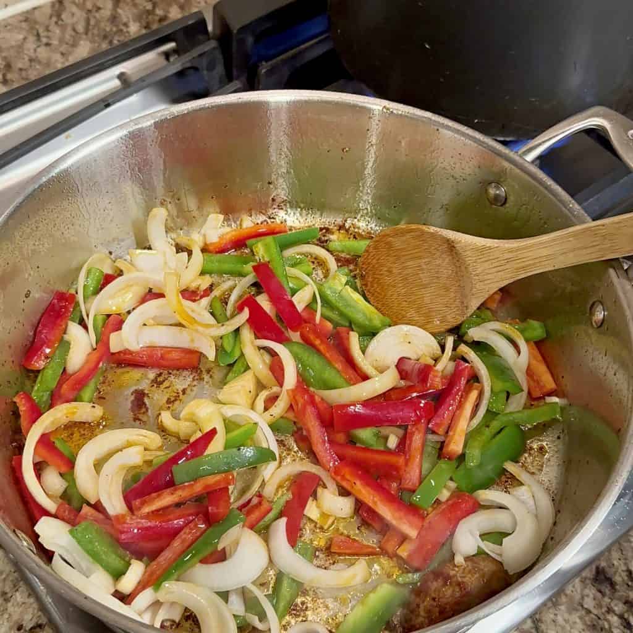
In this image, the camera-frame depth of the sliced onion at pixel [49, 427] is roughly 20.9 inches.
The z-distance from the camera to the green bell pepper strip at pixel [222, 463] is 20.1 inches.
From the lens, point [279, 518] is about 20.7 inches away.
